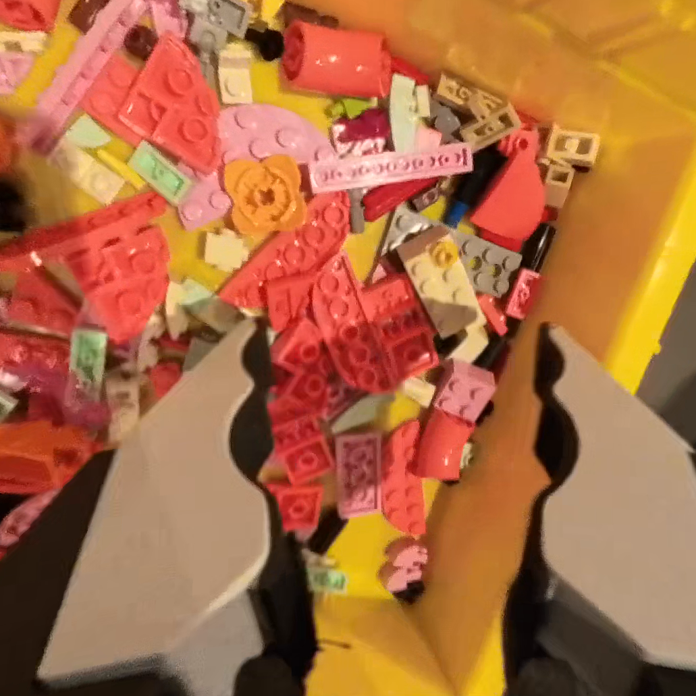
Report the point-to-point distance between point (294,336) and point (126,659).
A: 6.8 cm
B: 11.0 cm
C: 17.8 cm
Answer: B
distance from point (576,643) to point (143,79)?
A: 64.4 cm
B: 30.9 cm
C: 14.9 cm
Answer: C
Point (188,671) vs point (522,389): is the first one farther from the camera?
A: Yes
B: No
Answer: B
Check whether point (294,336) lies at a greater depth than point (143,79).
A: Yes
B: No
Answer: A
